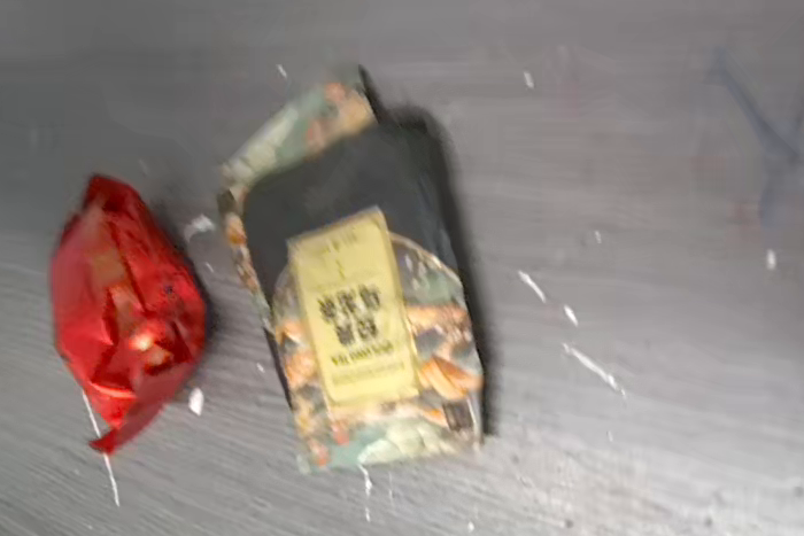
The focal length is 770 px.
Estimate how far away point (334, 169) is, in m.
0.23
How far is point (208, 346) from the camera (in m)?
0.29
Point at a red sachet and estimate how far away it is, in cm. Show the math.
Pixel: (124, 288)
Edge pixels: (86, 192), (159, 408)
Size in the image = sqrt((159 - 86)**2 + (408 - 192)**2) = 228 px
True size ~ 7.9 cm
Depth = focal length * true size / size in the image = 770 * 7.9 / 228 = 26.7 cm
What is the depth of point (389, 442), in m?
0.23
